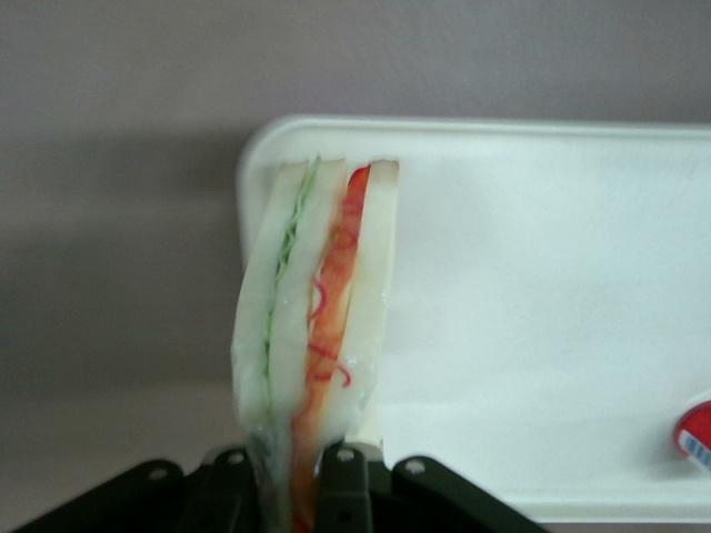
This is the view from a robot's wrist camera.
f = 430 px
Could you estimate how far the surface at <659, 445> is from the camera?
A. 29.4 centimetres
B. 15.6 centimetres
A.
Please tell me the depth of the surface at <247, 41> as seen from the camera.
A. 10.3 centimetres
B. 76.4 centimetres
C. 20.0 centimetres
D. 39.1 centimetres
C.
Can you tell me whether the surface at <39, 410> or the surface at <86, 72> is closer to the camera?
A. the surface at <86, 72>
B. the surface at <39, 410>
A.
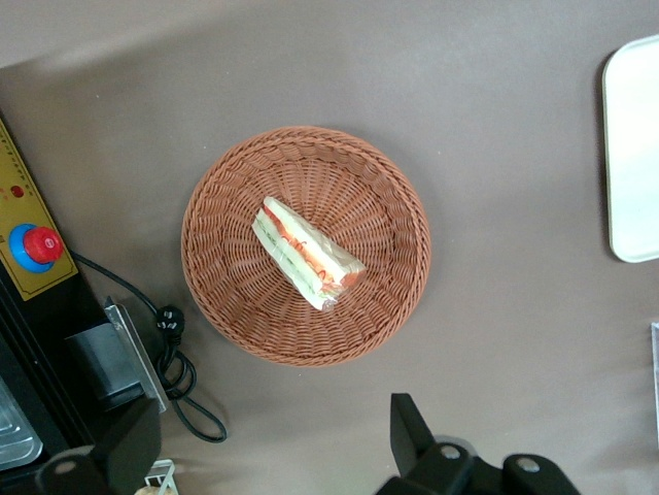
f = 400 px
Could you estimate how far the surface at <504, 464> is from the camera?
A. 7.2 centimetres
B. 11.2 centimetres
C. 17.5 centimetres
B.
Please tell me the depth of the surface at <326, 394> as seen from the camera.
A. 32.5 centimetres
B. 58.1 centimetres
B.
Can you tell me whether the surface at <430, 420> or the surface at <58, 91> is closer to the camera?
A. the surface at <430, 420>
B. the surface at <58, 91>
B.
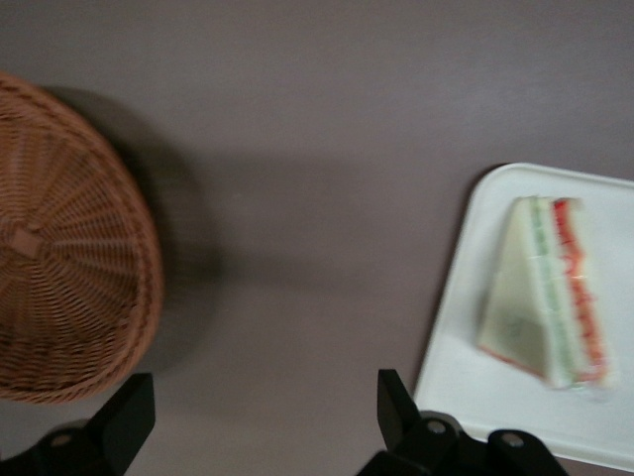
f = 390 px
Could you estimate how far the surface at <385, 19> is from the camera?
A. 9.8 centimetres
B. 5.7 centimetres
C. 28.9 centimetres
D. 16.8 centimetres
C.
Please tell me the depth of the surface at <571, 216> as seen from the camera.
A. 31.0 centimetres
B. 44.8 centimetres
C. 64.8 centimetres
D. 93.7 centimetres
A.
